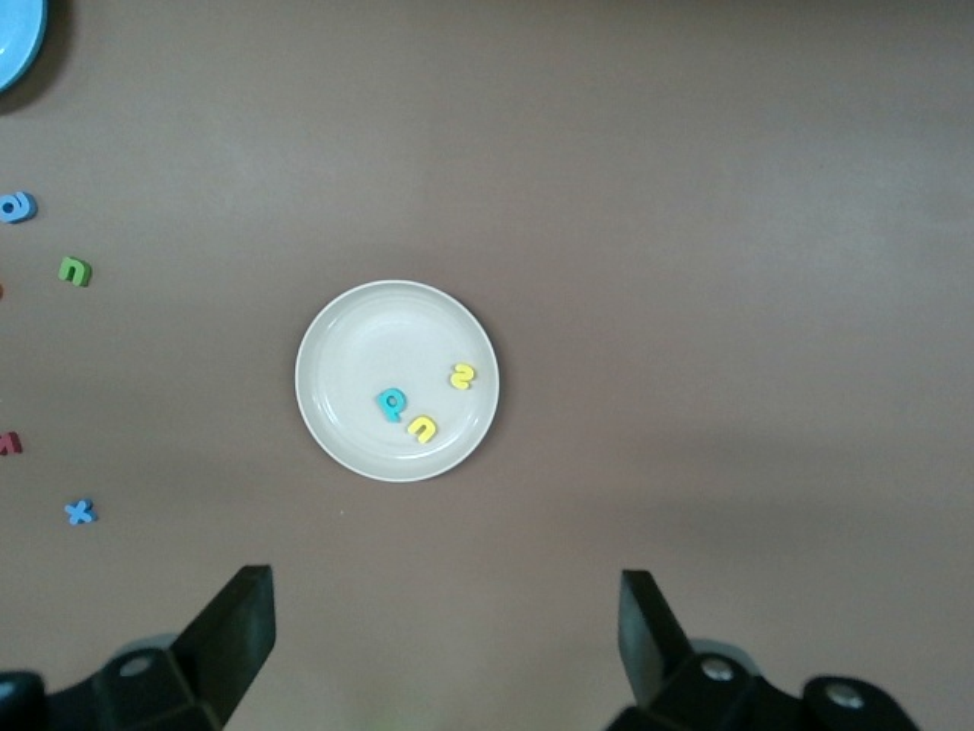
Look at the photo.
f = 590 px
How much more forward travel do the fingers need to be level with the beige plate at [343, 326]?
423mm.
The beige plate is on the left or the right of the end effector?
Left, I think.
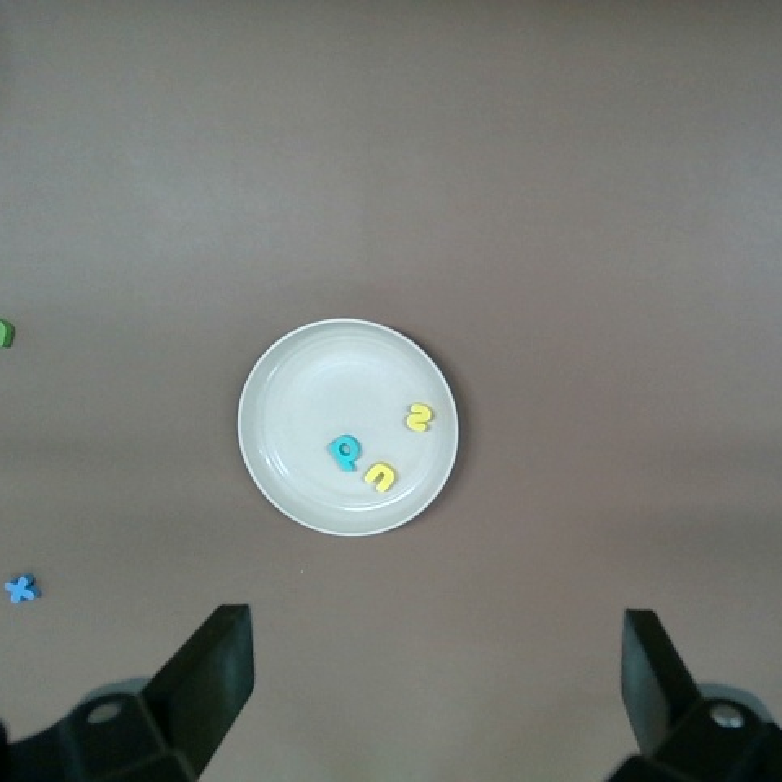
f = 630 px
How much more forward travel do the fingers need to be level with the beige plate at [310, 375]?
417mm.
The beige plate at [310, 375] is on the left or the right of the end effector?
Left, I think.
